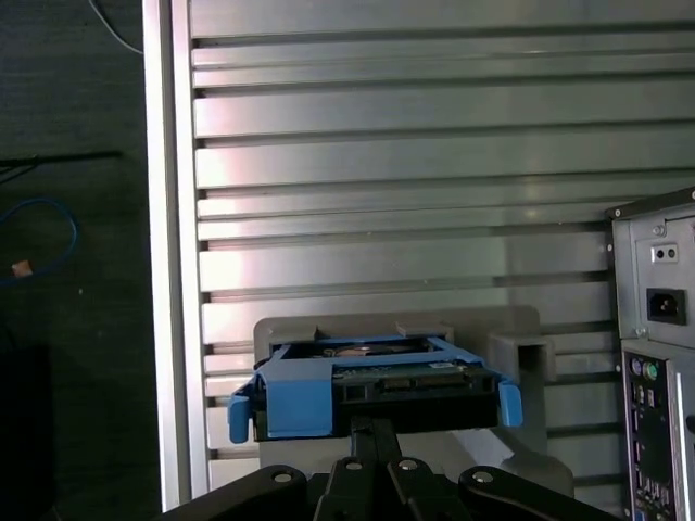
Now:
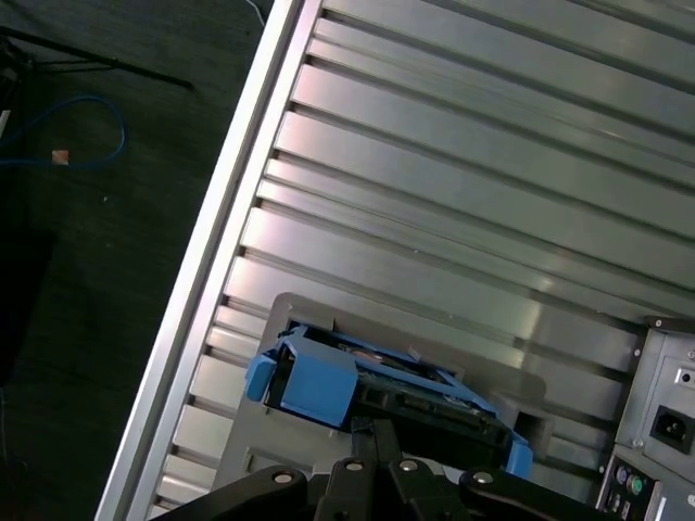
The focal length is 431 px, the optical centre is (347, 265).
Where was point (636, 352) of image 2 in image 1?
[609, 247]
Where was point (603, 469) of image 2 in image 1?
[619, 367]
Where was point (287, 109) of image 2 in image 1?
[196, 147]
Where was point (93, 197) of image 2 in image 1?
[68, 293]
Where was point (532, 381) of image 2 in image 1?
[523, 312]
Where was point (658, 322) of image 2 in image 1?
[617, 212]
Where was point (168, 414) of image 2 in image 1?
[197, 475]
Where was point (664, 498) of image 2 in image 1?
[678, 374]
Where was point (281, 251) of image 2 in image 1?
[243, 282]
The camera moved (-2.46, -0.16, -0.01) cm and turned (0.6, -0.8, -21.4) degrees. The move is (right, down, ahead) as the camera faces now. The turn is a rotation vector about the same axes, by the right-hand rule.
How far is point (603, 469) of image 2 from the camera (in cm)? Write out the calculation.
Match in image 1: (619, 367)
Lens distortion: small
With the camera's turn undone = (619, 367) rotated by (-0.6, 0.8, 21.4) degrees = (571, 467)
Parallax in x = 571 - 603 = -32 px
Pixels from centre = 571 - 347 = 224 px
Depth = (focal length * move right - pixels from centre * move ahead) / parallax = (431 * (-2.46) - 224 * (-0.01)) / (-32) = (-1060.26 - (-2.24)) / (-32) = -1058.02 / (-32) = 33.1 cm
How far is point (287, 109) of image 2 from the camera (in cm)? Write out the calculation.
Match in image 1: (196, 147)
Lens distortion: small
With the camera's turn undone = (196, 147) rotated by (-0.6, 0.8, 21.4) degrees = (255, 107)
Parallax in x = 255 - 287 = -32 px
Pixels from centre = 255 - 347 = -92 px
Depth = (focal length * move right - pixels from centre * move ahead) / parallax = (431 * (-2.46) - (-92) * (-0.01)) / (-32) = (-1060.26 - 0.92) / (-32) = -1061.18 / (-32) = 33.2 cm
